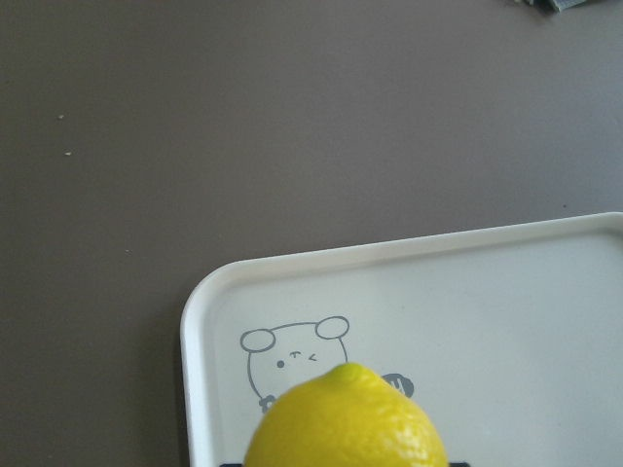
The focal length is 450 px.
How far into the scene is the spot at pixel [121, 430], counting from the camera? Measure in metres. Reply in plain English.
In camera coordinates, the spot at pixel [121, 430] has a depth of 0.219 m.
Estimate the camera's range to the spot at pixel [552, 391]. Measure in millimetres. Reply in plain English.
The camera is separated from the spot at pixel [552, 391] by 258 mm.
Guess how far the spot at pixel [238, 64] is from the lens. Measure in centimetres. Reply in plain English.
The spot at pixel [238, 64] is at a depth of 30.5 cm.
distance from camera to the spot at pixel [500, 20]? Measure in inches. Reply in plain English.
The camera is separated from the spot at pixel [500, 20] by 14.2 in.
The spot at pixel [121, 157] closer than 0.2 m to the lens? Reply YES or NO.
NO
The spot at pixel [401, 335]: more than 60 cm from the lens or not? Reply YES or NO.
NO
